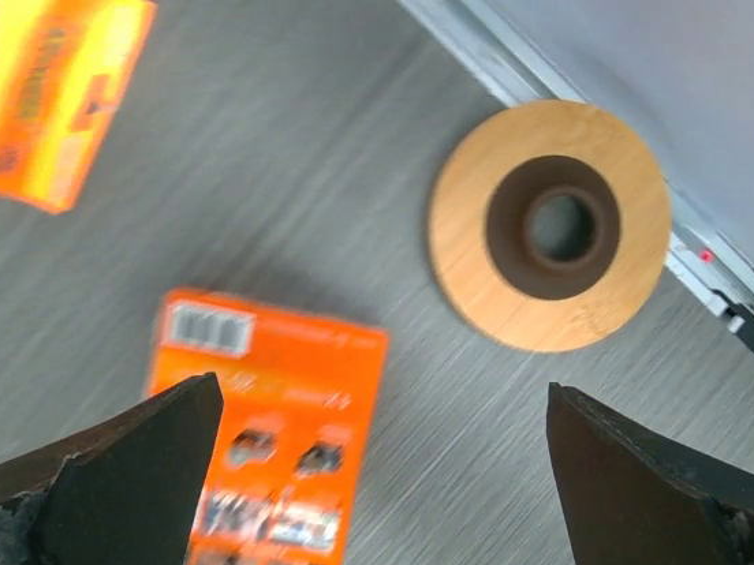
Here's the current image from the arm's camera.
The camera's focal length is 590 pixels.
The wooden disc located at (551, 149) measures 0.120 meters across.
The wooden disc located at (551, 149) lies at roughly 0.279 meters from the camera.
